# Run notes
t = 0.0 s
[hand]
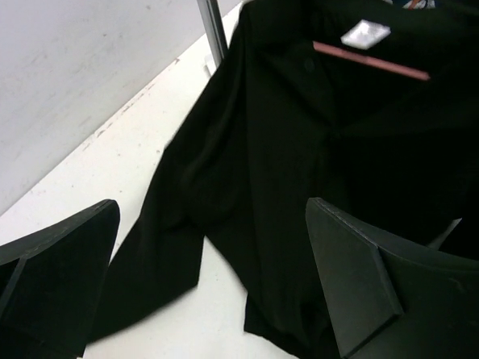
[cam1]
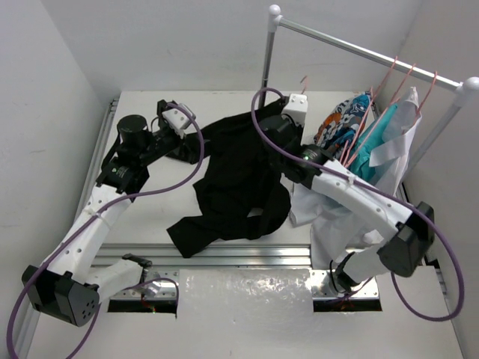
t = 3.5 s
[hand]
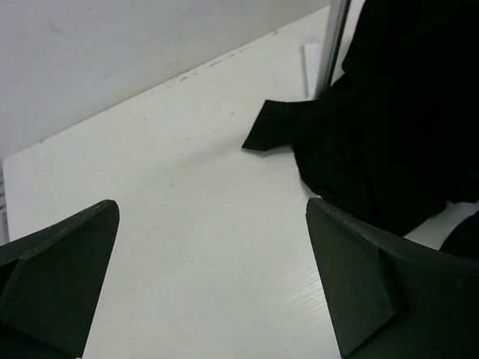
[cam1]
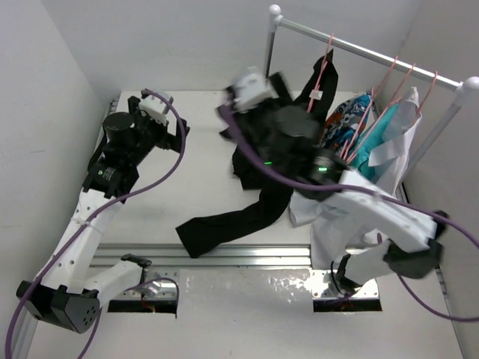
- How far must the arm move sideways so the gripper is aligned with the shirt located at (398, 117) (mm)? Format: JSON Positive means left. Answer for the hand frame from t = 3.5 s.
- {"left_mm": -280}
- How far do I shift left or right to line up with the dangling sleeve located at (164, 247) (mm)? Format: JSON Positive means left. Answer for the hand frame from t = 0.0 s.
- {"left_mm": 83}
